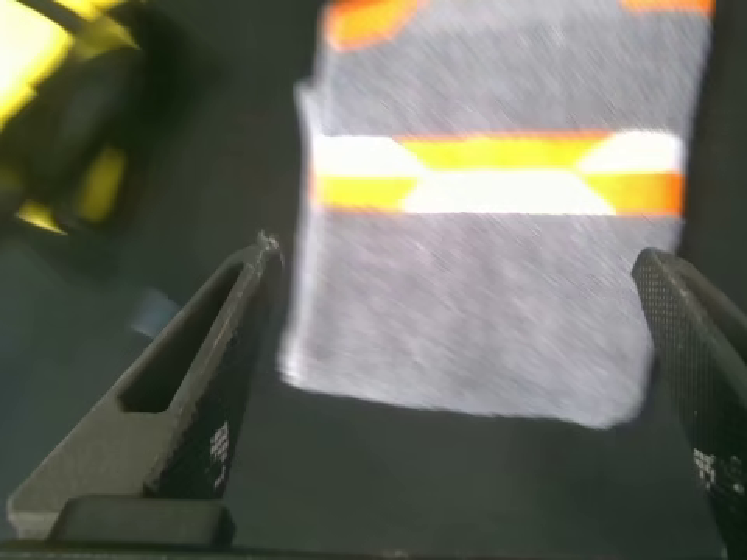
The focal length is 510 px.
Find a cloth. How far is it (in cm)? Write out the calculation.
Pixel: (498, 109)
Endpoints: (311, 176), (679, 217)
Size in pixels = sqrt((679 - 311)^2 + (217 - 176)^2) = 370 px
Physical size ≈ 17.1 cm
Depth = focal length * physical size / size in pixels = 510 * 17.1 / 370 = 23.6 cm
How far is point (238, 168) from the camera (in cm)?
28.5
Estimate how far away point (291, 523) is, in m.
0.291
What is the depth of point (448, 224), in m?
0.238
